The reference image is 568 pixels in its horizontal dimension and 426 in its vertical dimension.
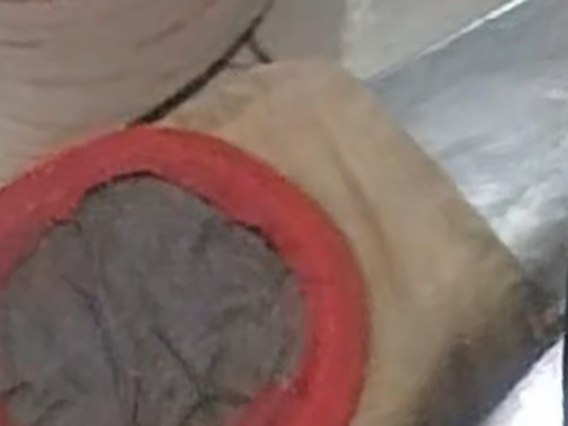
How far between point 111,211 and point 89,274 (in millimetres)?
28

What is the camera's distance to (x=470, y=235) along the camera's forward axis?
535mm

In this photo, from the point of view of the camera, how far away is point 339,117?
21.76 inches

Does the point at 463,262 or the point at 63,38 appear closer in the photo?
the point at 463,262

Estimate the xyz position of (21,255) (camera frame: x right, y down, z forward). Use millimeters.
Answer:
(-105, 17, 534)

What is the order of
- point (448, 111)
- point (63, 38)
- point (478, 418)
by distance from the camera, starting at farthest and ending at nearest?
1. point (63, 38)
2. point (448, 111)
3. point (478, 418)

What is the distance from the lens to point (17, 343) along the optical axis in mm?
522

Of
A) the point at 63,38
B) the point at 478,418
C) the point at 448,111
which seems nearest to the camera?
the point at 478,418

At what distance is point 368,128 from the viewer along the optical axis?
0.553 meters

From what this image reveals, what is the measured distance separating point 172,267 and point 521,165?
151 millimetres

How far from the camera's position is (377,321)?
20.98 inches

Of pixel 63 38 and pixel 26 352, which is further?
pixel 63 38

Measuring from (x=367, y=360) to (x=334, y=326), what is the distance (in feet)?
0.063

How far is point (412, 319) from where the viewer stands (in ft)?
1.730

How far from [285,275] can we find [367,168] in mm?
56

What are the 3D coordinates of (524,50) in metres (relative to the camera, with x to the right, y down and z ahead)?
(0.104, -0.070, 0.572)

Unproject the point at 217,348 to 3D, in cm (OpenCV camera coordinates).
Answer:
(-2.6, 5.3, 52.2)

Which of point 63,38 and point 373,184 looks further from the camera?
point 63,38

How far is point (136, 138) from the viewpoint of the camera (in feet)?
1.855

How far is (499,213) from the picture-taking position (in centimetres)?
55.3

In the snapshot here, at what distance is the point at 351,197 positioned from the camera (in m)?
0.547

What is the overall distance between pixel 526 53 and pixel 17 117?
0.947m

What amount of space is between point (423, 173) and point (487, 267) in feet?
0.161
